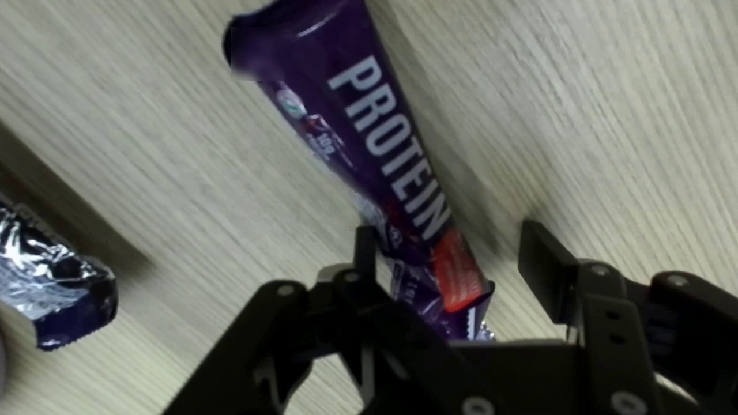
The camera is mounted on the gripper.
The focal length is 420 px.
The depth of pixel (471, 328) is 6.2 inches.
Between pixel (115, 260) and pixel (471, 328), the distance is 5.8 inches.
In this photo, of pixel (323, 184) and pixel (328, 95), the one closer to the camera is pixel (328, 95).
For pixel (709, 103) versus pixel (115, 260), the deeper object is pixel (115, 260).
